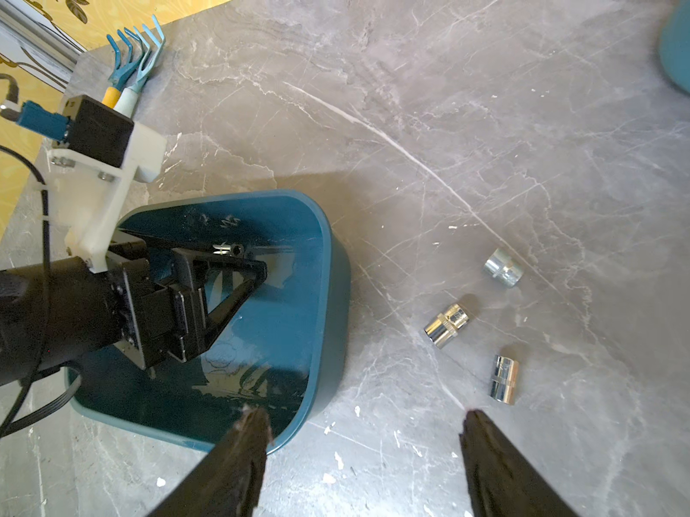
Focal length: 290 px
the point at <548, 342> depth	18.4 centimetres
the point at <125, 335> depth	18.9 centimetres
the point at <510, 397> depth	17.4 centimetres
the point at <56, 297> depth	16.0 centimetres
the point at <688, 179> depth	17.8 centimetres
the point at <236, 442> depth	8.0 centimetres
the point at <631, 144> distance to camera	19.5 centimetres
the point at <56, 297> / the point at <631, 144> distance	36.6 centimetres
